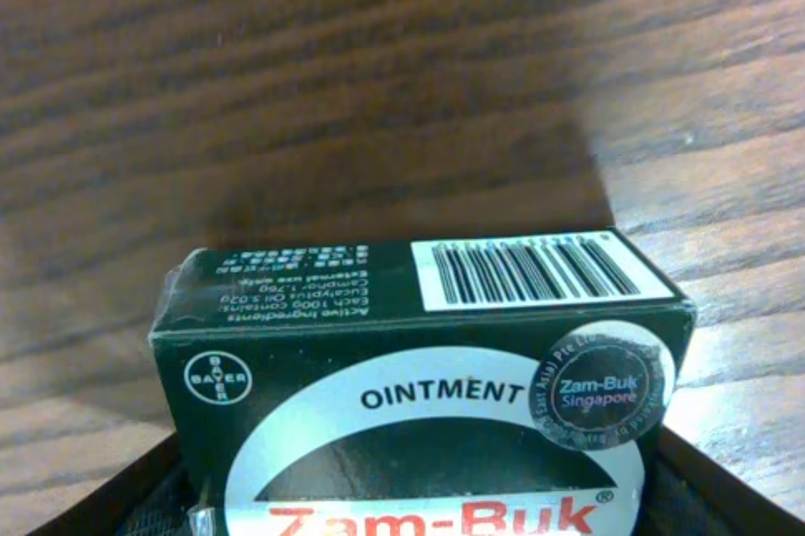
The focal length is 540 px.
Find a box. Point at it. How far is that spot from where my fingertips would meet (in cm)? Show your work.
Where the fingertips would meet: pixel (401, 432), depth ≈ 9.5 cm
Box: pixel (420, 384), depth ≈ 6.4 cm
Ahead = object depth − fingertip depth = 6.4 − 9.5 = -3.1 cm
Right of the fingertips ≈ 0.3 cm
Down from the fingertips ≈ -1.7 cm
Total distance = √(ahead² + right² + down²) = √((-3.1)² + 0.3² + (-1.7)²) = 3.5 cm
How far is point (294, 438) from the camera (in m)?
0.066
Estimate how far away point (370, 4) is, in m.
0.068
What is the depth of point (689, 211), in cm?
8.3
